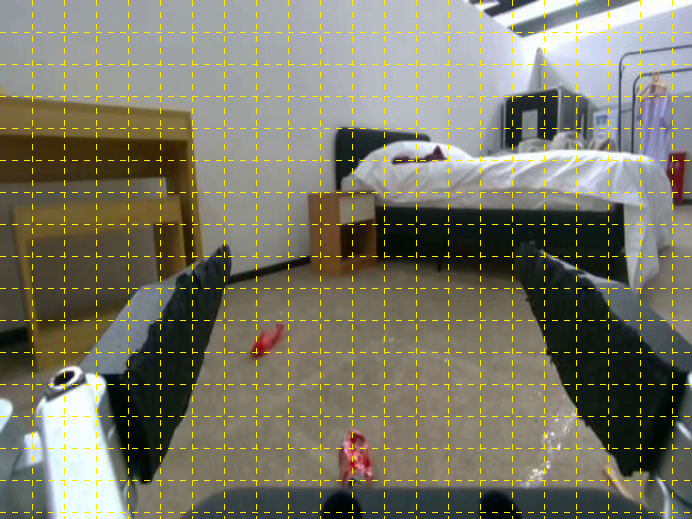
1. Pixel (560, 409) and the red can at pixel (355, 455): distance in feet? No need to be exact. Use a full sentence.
Between pixel (560, 409) and the red can at pixel (355, 455), the distance is 2 feet.
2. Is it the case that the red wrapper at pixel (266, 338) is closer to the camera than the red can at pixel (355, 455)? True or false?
False
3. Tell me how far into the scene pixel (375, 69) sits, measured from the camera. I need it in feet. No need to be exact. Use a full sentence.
The distance between the lens and pixel (375, 69) is 11 feet.
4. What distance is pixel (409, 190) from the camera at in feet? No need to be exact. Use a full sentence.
From the lens, pixel (409, 190) is about 8 feet away.
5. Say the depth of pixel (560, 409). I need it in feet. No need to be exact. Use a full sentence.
Pixel (560, 409) lies at roughly 3 feet from the camera.
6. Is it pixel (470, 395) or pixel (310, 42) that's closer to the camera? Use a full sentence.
Out of pixel (470, 395) and pixel (310, 42), closest to the camera is pixel (470, 395).
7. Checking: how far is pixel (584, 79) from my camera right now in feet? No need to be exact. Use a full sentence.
Pixel (584, 79) is at a depth of 17 feet.
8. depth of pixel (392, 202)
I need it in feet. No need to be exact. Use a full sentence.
Pixel (392, 202) appears at a camera distance of 9 feet.
